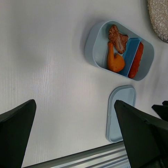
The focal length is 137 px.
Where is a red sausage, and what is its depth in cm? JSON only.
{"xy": [136, 61], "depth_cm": 34.4}
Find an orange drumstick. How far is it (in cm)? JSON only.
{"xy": [115, 61], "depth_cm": 32.2}
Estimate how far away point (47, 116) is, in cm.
31.2
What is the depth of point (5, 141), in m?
0.084
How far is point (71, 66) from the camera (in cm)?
30.4
